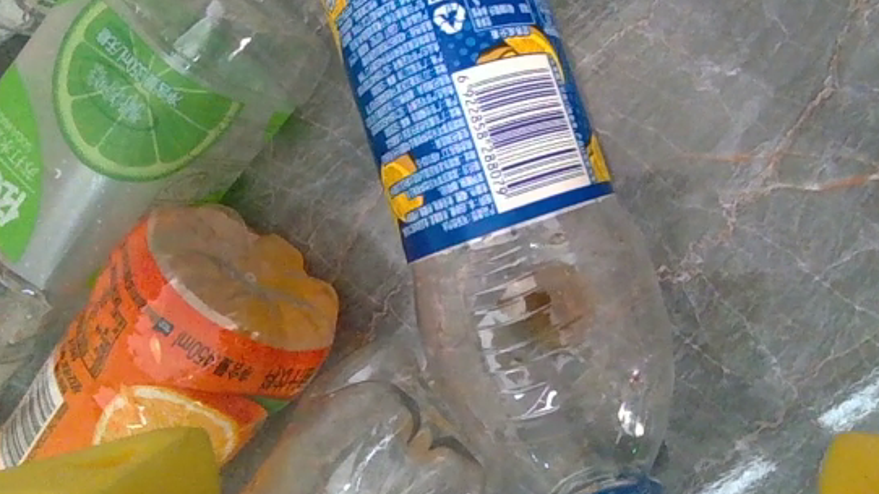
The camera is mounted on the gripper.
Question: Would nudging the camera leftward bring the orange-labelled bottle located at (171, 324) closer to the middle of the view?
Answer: yes

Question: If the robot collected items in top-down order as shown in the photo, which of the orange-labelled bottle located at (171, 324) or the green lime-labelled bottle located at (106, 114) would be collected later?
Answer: the orange-labelled bottle

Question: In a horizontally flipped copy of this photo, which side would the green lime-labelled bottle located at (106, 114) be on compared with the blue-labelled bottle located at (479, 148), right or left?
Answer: right

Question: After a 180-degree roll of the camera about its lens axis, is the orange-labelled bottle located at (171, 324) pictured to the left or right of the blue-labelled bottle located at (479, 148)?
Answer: right

